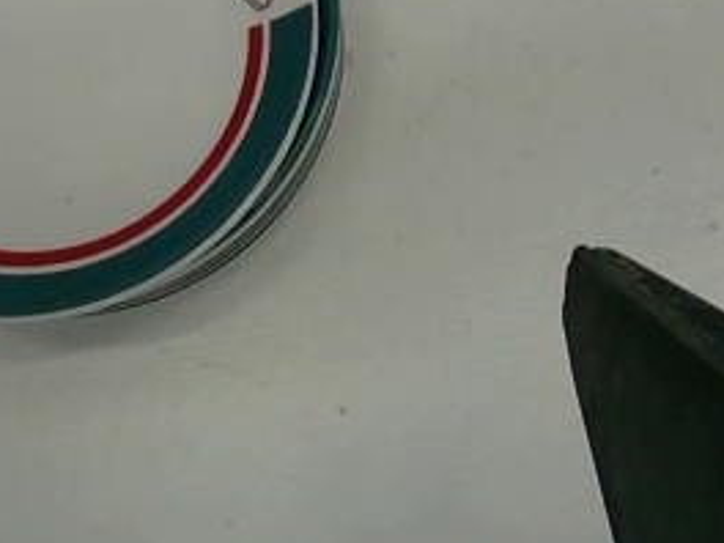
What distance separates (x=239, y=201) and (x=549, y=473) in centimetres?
13.9

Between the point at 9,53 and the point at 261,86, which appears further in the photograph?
the point at 9,53

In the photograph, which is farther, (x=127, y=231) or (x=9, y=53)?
(x=9, y=53)

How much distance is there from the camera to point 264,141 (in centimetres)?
37.0

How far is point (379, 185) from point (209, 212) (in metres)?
0.07

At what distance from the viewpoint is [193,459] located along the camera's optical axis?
15.16 inches

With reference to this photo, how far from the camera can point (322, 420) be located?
0.38 m

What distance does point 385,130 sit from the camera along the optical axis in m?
0.40

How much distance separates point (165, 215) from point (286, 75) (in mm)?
65

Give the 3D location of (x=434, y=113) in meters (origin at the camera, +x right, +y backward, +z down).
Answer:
(0.027, -0.401, -0.059)

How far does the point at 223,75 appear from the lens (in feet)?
1.30

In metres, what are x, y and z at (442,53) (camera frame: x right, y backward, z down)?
(0.030, -0.405, -0.083)

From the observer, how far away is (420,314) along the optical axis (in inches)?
15.30

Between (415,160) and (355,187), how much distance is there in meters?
0.03

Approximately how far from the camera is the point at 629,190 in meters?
0.39

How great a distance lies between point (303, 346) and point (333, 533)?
6.4 centimetres

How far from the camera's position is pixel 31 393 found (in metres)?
0.39

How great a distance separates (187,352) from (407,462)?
0.09 metres

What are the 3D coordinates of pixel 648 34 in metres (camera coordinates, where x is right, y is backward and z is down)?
(0.106, -0.401, -0.089)

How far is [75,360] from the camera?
0.39 m
